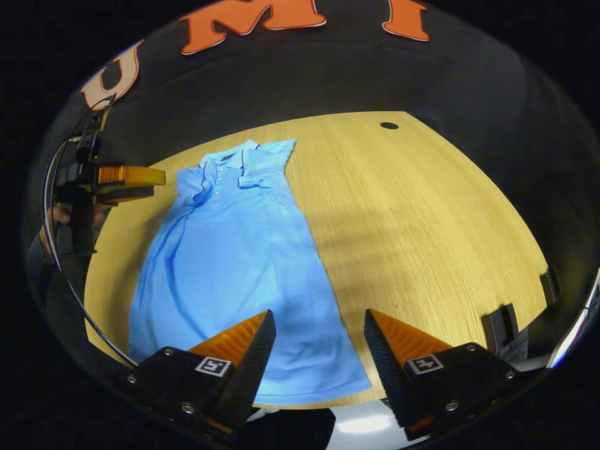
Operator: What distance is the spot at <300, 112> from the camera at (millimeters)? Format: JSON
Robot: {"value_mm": 541}
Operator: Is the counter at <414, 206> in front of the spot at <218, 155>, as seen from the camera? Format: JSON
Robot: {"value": true}
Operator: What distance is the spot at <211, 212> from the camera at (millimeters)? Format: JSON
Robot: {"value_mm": 330}
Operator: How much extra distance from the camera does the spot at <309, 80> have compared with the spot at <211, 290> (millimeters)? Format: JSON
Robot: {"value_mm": 188}
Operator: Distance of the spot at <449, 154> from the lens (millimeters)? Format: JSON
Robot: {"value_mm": 343}
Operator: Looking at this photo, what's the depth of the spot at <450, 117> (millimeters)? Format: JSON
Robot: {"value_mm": 435}
